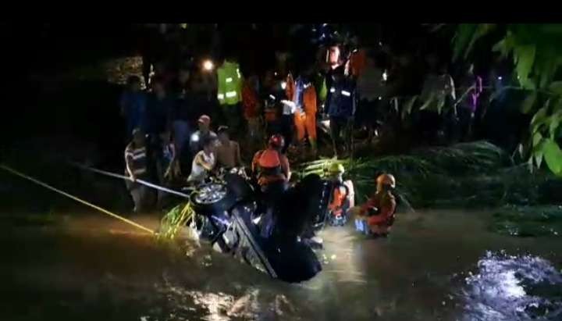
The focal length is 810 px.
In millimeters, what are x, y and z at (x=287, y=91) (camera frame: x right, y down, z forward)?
(111, -1147, 13461)

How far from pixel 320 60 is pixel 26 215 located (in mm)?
5715

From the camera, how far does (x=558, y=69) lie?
5.73 ft

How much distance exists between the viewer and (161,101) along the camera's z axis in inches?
465

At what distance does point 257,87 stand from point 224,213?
5.96 metres

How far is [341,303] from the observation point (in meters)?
6.89

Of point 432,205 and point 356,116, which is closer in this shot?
point 432,205

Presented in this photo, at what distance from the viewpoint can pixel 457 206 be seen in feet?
34.7

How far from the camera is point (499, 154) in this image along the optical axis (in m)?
11.9

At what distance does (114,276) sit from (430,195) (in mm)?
4808

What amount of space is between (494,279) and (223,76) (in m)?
6.95

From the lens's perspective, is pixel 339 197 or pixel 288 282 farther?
pixel 339 197

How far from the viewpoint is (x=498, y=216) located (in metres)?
9.98

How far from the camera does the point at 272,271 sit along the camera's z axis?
742 cm

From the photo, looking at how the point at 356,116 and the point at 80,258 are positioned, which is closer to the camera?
the point at 80,258

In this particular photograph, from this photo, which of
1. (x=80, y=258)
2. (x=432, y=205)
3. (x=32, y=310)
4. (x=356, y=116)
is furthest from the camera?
(x=356, y=116)

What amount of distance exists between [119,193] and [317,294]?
16.2 ft

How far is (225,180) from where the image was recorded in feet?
25.3

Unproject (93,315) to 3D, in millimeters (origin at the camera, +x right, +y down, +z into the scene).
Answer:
(-1558, 1289, 6691)

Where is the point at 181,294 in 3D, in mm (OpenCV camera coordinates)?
(-887, 1197, 7188)

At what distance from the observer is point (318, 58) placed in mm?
13938

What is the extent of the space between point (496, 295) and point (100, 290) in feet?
11.6

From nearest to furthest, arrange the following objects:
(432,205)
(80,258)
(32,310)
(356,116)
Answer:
1. (32,310)
2. (80,258)
3. (432,205)
4. (356,116)
